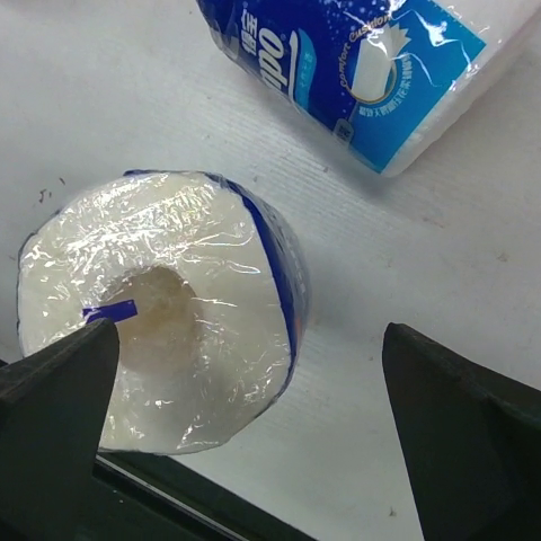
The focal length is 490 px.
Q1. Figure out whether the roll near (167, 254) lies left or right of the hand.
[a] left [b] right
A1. a

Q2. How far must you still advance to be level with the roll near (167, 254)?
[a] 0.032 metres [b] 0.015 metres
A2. a

